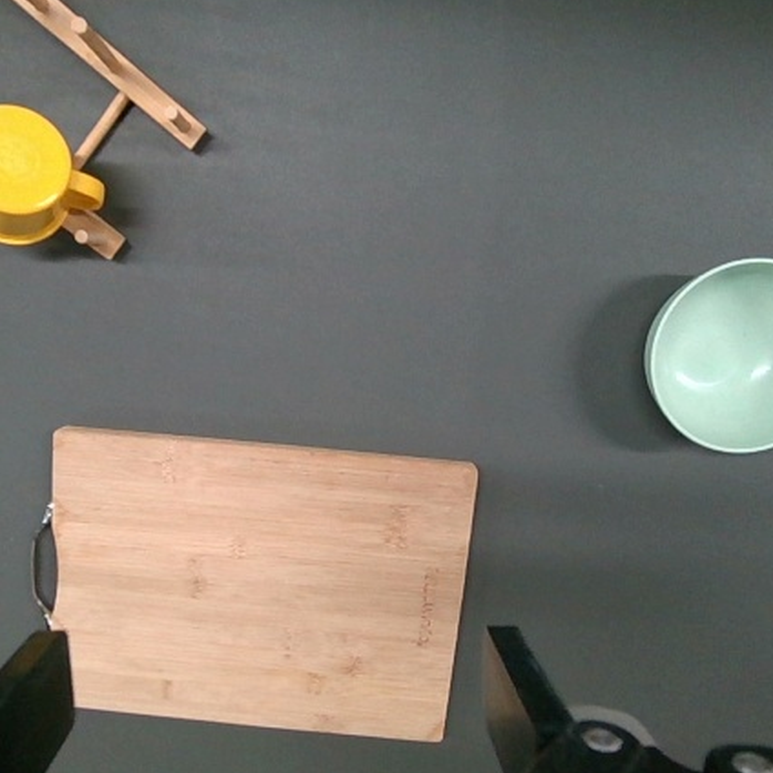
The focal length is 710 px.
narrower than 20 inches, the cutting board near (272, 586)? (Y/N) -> Y
